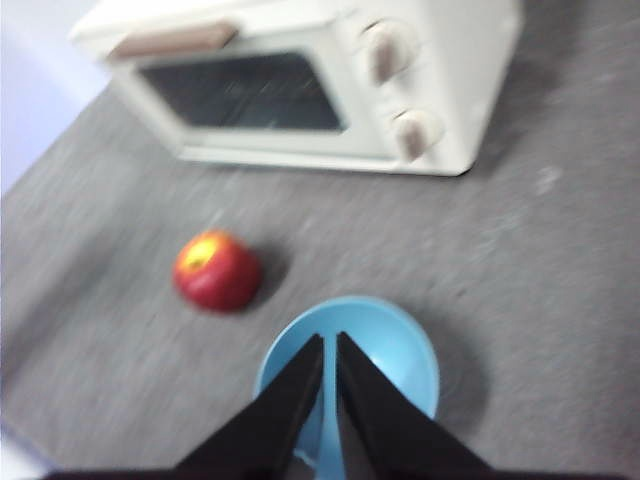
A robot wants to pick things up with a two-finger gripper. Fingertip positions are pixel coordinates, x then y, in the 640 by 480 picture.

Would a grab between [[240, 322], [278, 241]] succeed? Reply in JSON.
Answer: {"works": false, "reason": "misses"}

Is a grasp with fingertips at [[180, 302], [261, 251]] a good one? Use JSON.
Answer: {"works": true}

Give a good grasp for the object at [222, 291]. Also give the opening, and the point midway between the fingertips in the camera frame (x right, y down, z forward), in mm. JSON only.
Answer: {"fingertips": [[183, 314], [255, 241]], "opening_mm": 90, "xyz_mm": [-96, 35, 404]}

